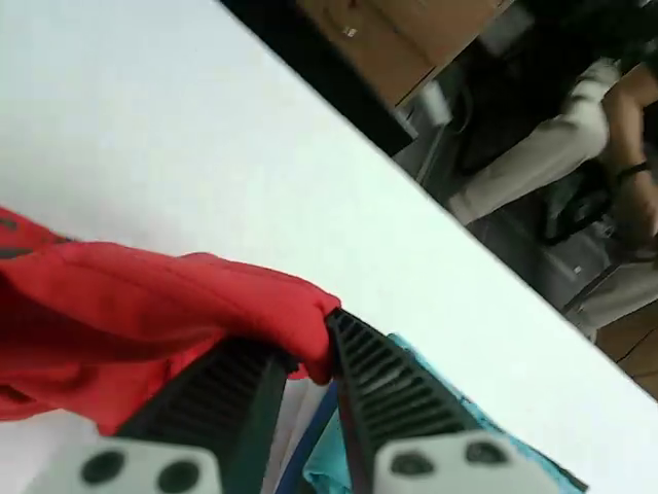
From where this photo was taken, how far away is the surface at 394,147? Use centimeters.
Depth: 112.1 centimeters.
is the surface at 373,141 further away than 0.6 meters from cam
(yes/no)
yes
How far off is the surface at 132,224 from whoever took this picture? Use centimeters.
The camera is 30.8 centimeters from the surface at 132,224.
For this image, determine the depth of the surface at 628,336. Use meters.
Estimated at 1.643 meters.
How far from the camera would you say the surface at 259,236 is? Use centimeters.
It's roughly 35.3 centimeters from the lens.
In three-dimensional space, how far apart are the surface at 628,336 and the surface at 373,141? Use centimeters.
Straight line: 120.7 centimeters.
